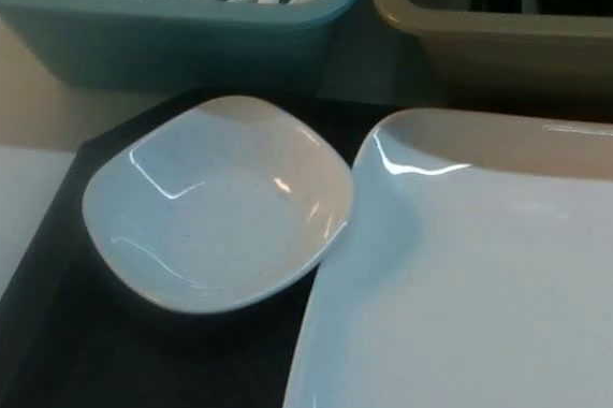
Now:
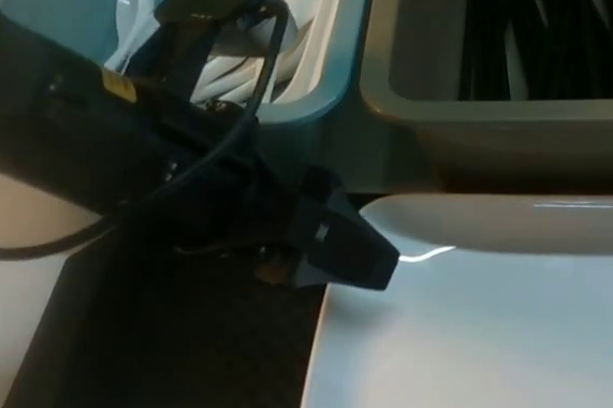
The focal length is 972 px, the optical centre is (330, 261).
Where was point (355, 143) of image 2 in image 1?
[362, 56]
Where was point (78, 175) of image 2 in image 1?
moved
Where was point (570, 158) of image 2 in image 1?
[580, 79]
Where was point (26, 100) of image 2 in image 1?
moved
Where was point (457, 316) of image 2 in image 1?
[456, 232]
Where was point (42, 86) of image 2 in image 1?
moved
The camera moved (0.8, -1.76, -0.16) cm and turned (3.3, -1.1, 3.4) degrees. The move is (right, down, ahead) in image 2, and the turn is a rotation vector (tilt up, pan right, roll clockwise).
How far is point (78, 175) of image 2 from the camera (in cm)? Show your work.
Match in image 1: it moved, so can't triangulate
Estimated depth: about 37.5 cm
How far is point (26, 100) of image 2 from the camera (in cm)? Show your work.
Match in image 1: it moved, so can't triangulate
Estimated depth: about 35.1 cm
